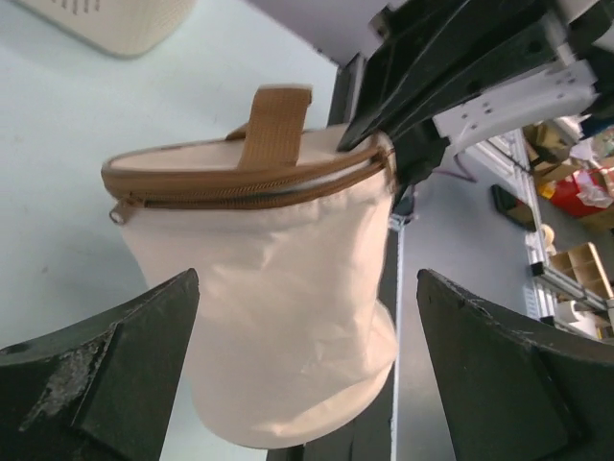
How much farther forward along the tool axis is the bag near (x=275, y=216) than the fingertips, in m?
Approximately 0.030 meters.
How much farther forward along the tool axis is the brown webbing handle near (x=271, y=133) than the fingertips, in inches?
Around 2.5 inches forward.
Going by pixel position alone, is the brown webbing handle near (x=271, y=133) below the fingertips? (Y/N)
N.
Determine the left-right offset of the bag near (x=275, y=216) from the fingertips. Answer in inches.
Maybe 0.5 inches to the left.
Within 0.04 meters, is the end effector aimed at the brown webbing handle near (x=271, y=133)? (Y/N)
Y
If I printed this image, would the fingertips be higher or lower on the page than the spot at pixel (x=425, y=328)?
The fingertips are higher in the image.
